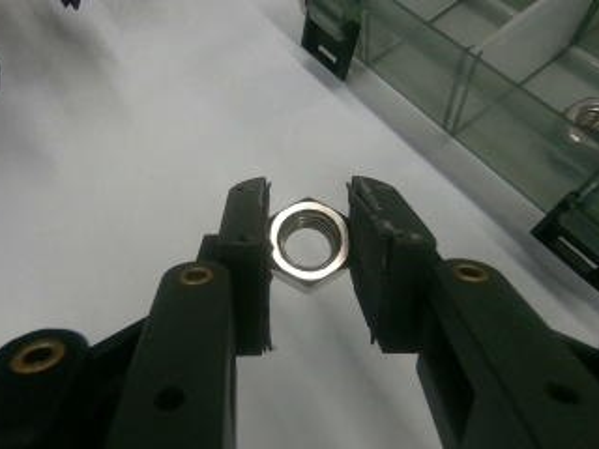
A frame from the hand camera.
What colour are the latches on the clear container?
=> Black or very dark
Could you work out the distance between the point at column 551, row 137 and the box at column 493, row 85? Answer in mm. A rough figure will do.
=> 22 mm
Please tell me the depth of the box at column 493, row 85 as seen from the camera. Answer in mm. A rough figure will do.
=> 119 mm
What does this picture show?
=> A black robotic gripper holds a shiny metal hex nut between its two fingers above a white surface, with a clear divided container nearby.
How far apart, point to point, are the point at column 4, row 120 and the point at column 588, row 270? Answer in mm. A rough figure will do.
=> 257 mm
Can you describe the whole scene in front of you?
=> Your two dark gripper fingers are closed around a metal hex nut, seen so that its threaded hole faces the camera. Below is a plain white surface with soft shadows. At the upper right is a see-through compartment box with dark latches and a metal part visible at the right edge.
